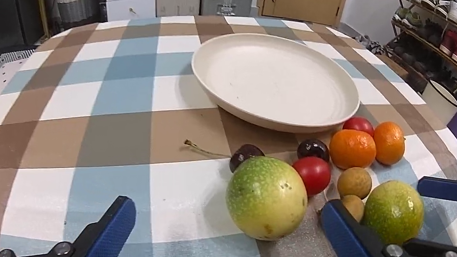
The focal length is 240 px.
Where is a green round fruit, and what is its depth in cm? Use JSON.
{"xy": [403, 219], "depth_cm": 10.7}
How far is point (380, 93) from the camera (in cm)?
35.5
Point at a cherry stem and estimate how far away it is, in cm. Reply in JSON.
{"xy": [190, 143], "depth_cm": 22.2}
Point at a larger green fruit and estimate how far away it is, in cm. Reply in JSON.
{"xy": [267, 199], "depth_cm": 13.8}
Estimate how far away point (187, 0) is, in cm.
151.2
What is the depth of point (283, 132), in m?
0.253
